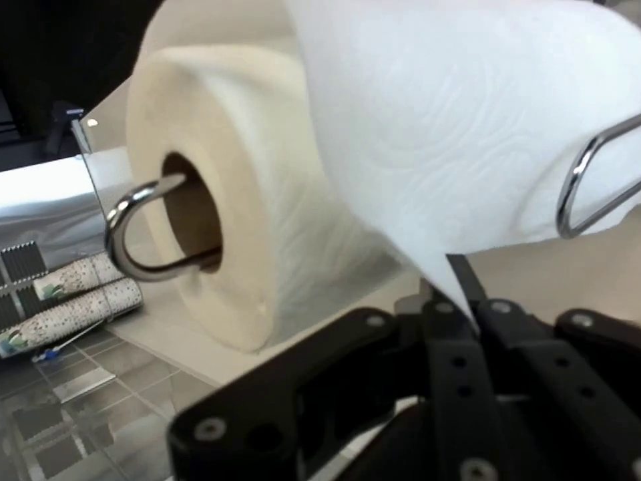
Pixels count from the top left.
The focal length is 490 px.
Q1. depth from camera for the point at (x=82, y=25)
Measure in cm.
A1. Roughly 352.2 centimeters.

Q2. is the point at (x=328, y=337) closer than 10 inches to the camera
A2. Yes.

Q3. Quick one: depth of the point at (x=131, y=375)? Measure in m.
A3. Roughly 1.092 meters.

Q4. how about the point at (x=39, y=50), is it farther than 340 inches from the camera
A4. No.

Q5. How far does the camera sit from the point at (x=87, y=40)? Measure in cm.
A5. Roughly 355.2 centimeters.

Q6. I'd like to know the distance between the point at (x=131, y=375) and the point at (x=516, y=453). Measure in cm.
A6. Roughly 113.3 centimeters.

